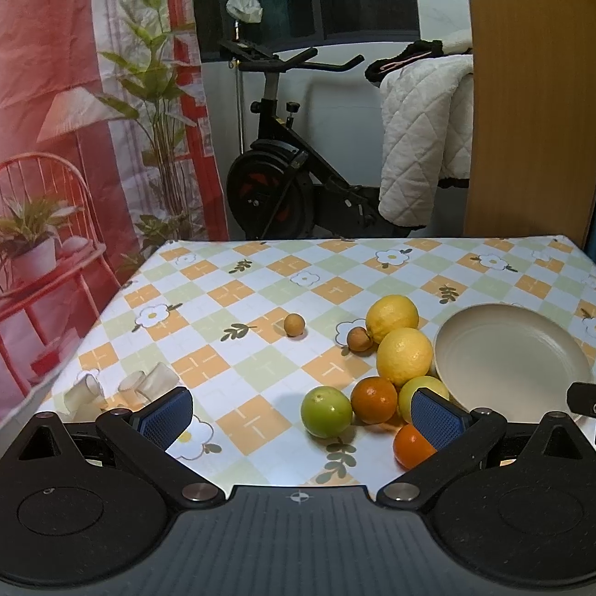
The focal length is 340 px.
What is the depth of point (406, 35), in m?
1.008
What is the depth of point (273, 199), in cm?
137.5
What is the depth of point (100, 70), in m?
0.650
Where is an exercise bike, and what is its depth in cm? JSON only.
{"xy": [286, 184], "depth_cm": 129.1}
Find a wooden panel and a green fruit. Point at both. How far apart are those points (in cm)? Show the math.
Wooden panel: at (533, 119), depth ≈ 50.9 cm
Green fruit: at (326, 411), depth ≈ 27.9 cm
Gap across the image ≈ 67.1 cm
Depth gap = 50.9 − 27.9 = 23.0 cm
Distance = √(gap across the image² + depth gap²) = √(67.1² + 23.0²) = 70.9 cm
